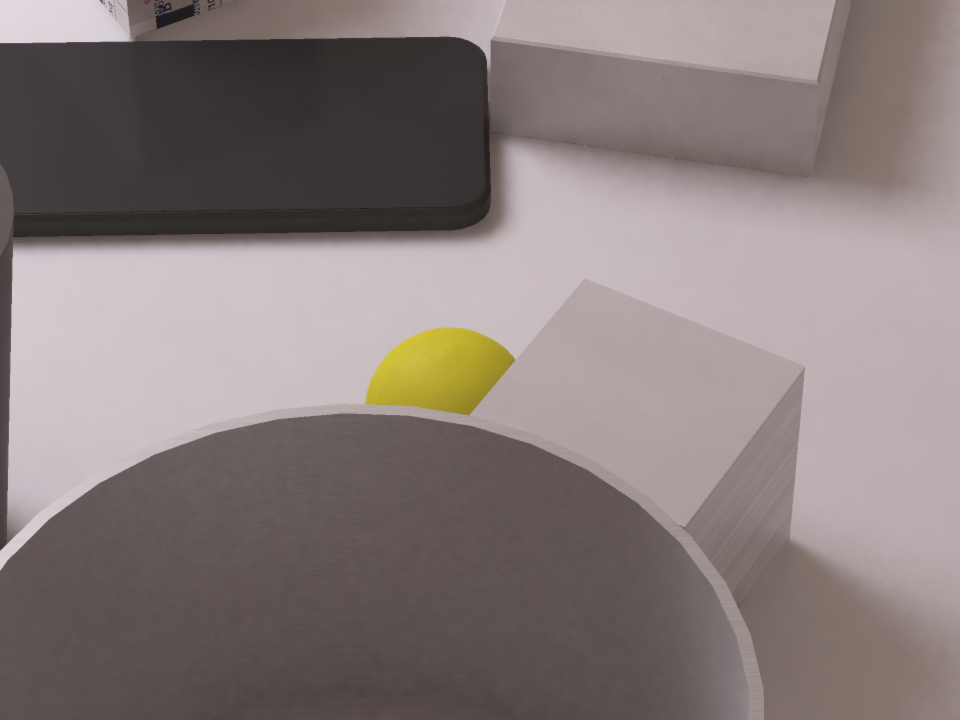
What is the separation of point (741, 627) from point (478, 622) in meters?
0.100

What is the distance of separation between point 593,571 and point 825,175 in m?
0.229

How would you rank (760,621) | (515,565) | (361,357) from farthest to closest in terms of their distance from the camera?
(361,357), (760,621), (515,565)

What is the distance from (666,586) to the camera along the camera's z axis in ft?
2.343

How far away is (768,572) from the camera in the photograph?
822 mm

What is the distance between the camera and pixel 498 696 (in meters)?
0.783

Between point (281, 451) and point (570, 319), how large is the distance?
98mm

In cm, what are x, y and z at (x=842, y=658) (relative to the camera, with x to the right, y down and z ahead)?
(8.8, 7.2, 80.2)

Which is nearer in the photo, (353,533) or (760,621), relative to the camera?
(353,533)

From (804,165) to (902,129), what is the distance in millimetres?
37

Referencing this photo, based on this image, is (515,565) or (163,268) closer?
(515,565)

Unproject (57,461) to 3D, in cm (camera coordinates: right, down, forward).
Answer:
(-10.9, 2.6, 85.0)

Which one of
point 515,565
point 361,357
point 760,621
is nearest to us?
point 515,565

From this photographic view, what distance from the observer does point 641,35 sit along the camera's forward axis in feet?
3.010

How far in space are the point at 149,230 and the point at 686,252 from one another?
147 mm

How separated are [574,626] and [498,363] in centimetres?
9.2

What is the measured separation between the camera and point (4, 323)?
2.494ft

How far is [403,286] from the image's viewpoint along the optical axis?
2.942ft

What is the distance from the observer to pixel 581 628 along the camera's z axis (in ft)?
2.463

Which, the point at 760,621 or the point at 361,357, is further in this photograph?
the point at 361,357

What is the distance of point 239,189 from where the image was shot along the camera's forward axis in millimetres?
913

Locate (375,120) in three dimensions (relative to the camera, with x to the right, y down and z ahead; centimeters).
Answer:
(-2.9, -6.8, 93.3)

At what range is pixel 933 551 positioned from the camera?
0.827 metres
